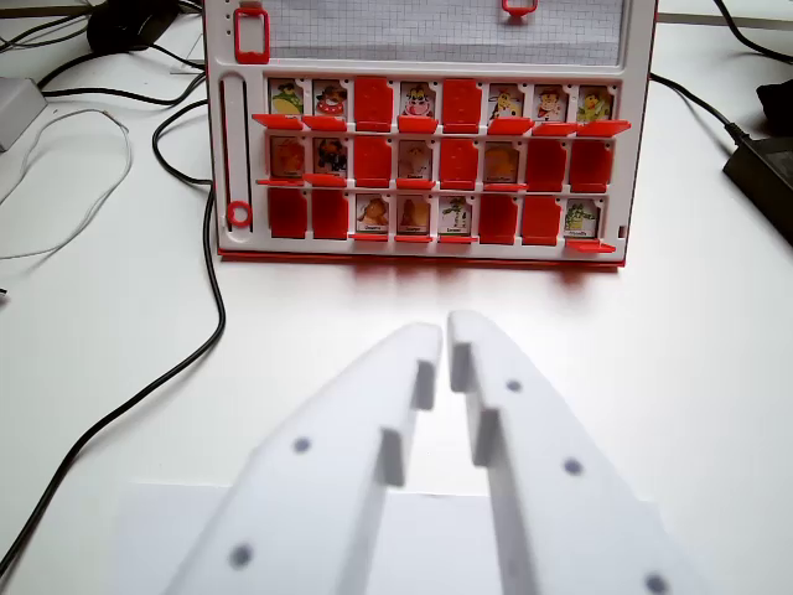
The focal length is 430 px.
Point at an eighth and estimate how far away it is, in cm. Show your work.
Location: (582, 218)
Opposite edges: (581, 200), (581, 238)
Apparent size = 238 - 200 = 38 px
Physical size ~ 2.9 cm
Distance = focal length * physical size / apparent size = 430 * 2.9 / 38 = 32.8 cm
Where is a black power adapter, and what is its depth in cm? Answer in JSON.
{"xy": [762, 174], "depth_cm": 35.8}
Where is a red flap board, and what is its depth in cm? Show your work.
Location: (421, 254)
Opposite edges: (211, 135), (642, 135)
Apparent size = 642 - 211 = 431 px
Physical size ~ 30.8 cm
Distance = focal length * physical size / apparent size = 430 * 30.8 / 431 = 30.7 cm
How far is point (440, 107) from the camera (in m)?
0.308
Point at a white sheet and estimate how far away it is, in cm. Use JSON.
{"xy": [161, 521], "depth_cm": 22.8}
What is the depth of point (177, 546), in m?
0.221
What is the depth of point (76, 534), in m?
0.224
